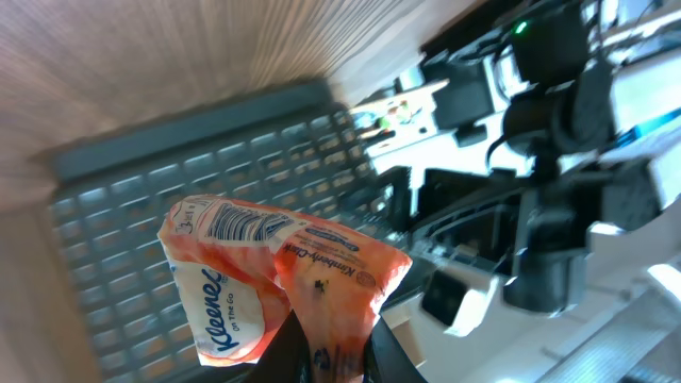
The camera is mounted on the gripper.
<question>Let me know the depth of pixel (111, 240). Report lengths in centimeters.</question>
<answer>It's 33.3 centimeters away.</answer>
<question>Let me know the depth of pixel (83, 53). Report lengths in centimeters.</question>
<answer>It's 17.8 centimeters away.</answer>
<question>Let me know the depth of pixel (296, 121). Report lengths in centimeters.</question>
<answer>It's 39.2 centimeters away.</answer>
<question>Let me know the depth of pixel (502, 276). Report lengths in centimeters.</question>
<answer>It's 22.6 centimeters away.</answer>
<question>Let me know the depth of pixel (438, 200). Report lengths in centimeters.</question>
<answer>It's 30.2 centimeters away.</answer>
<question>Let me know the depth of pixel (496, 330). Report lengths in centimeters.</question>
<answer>It's 269.8 centimeters away.</answer>
